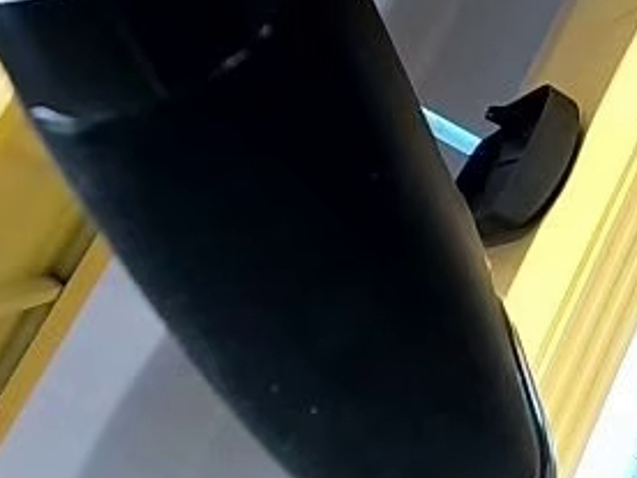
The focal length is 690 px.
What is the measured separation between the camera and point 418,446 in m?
0.071

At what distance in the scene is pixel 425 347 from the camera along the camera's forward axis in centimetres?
6.5

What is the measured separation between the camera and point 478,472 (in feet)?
0.247

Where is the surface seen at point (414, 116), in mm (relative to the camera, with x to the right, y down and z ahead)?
(8, -11, 59)

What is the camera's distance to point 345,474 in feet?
0.240

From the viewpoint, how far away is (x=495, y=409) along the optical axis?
7.3cm

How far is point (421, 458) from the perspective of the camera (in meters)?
0.072

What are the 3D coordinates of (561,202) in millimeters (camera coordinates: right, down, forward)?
(181, -27, 501)

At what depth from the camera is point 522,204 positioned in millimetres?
513

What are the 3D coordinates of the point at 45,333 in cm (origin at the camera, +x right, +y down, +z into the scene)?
(-28.3, 9.4, 81.6)

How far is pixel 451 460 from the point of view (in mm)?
73

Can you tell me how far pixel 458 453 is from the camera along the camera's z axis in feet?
0.240

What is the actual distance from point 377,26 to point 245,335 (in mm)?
28
